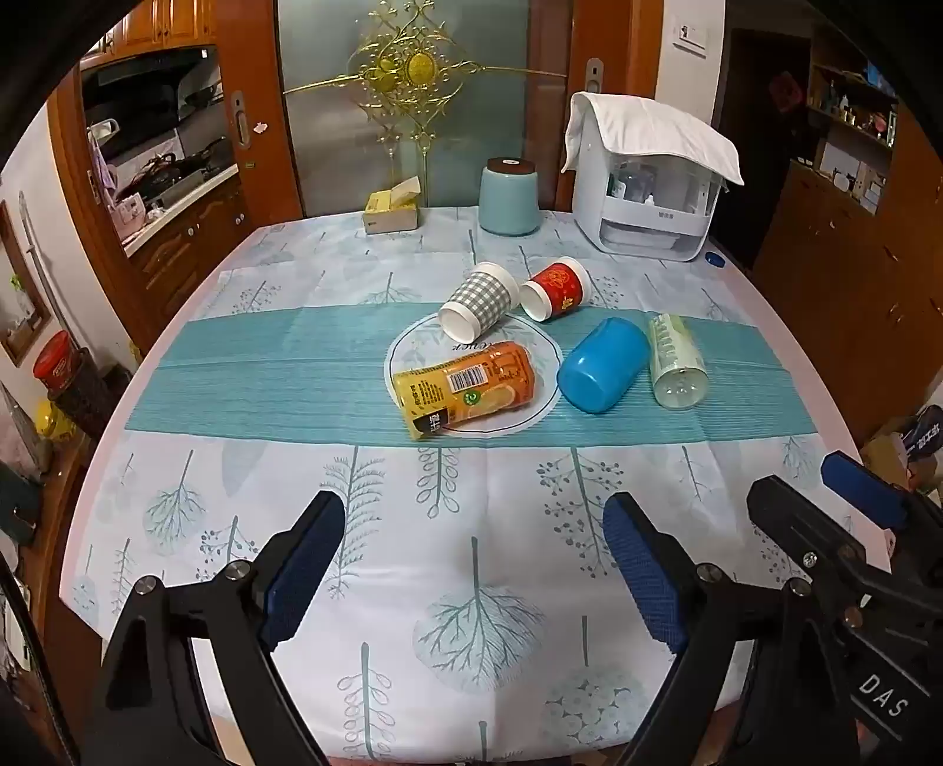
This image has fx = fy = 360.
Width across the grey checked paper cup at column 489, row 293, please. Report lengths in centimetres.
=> ~6.0 centimetres
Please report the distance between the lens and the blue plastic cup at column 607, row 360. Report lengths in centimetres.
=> ~34.3 centimetres
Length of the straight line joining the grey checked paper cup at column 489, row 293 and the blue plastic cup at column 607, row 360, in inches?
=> ~6.1 inches
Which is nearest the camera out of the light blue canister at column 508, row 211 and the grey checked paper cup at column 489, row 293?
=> the grey checked paper cup
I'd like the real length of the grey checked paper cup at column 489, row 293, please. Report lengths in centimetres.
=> ~10.5 centimetres
